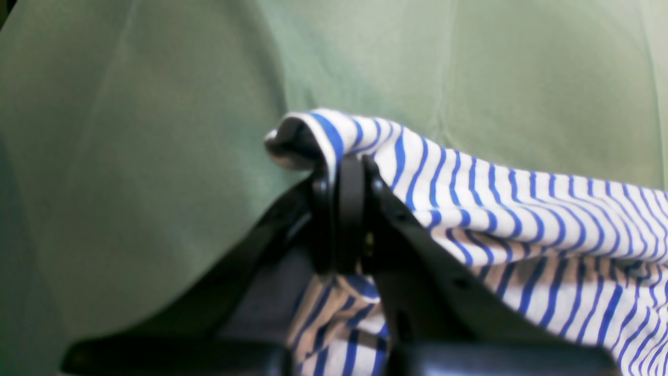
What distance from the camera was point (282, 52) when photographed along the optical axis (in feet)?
0.719

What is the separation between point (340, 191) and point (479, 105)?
0.196 meters

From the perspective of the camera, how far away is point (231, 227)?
19.2cm

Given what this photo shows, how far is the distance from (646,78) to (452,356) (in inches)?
15.71

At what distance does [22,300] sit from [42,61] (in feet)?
0.524

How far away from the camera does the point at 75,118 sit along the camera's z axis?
0.189 m

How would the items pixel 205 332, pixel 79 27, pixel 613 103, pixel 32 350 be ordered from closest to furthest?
pixel 205 332 → pixel 32 350 → pixel 79 27 → pixel 613 103

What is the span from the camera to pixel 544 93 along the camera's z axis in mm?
253

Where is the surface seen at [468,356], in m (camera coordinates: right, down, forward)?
(0.019, 0.024, 0.041)

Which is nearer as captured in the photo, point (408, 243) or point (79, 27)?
point (408, 243)

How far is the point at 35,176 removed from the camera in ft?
0.587

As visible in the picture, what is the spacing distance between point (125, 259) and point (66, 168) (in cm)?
7.2

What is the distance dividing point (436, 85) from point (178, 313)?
241mm

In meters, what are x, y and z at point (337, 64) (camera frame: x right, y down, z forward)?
(-0.001, -0.100, 0.225)

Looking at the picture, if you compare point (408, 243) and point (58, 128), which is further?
point (58, 128)

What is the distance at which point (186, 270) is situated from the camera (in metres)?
0.183

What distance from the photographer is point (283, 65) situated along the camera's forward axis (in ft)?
0.714

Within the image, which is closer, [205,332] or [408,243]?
[205,332]

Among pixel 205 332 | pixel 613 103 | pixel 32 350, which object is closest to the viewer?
pixel 205 332

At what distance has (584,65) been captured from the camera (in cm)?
26.6

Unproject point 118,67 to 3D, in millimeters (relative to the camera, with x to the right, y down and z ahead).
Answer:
(-158, -88, 200)

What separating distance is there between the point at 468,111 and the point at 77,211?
0.962 feet

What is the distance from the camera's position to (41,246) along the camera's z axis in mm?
172
